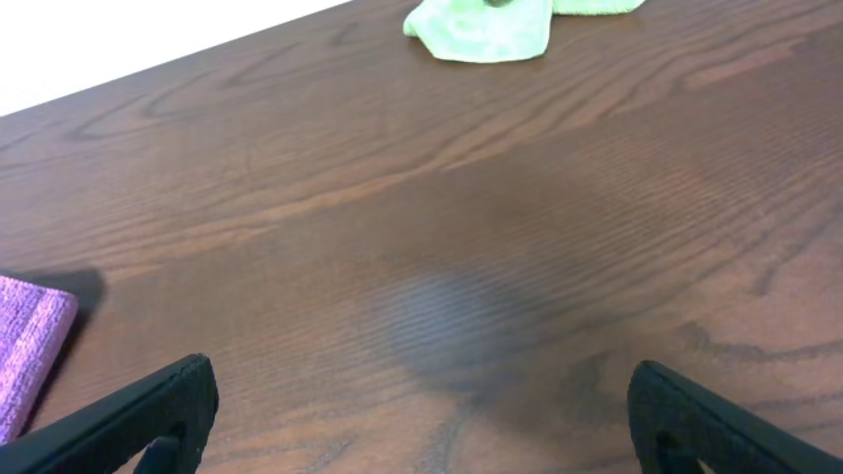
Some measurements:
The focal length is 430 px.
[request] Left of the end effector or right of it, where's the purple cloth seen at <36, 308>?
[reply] left
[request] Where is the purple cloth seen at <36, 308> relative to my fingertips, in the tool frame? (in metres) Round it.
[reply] left by 0.29; down by 0.11; forward by 0.19
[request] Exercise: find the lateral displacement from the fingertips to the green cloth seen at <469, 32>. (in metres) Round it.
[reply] right by 0.05
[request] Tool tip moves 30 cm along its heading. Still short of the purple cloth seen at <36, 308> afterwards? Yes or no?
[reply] No.
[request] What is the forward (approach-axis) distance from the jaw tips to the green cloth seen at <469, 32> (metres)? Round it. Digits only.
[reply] 0.42
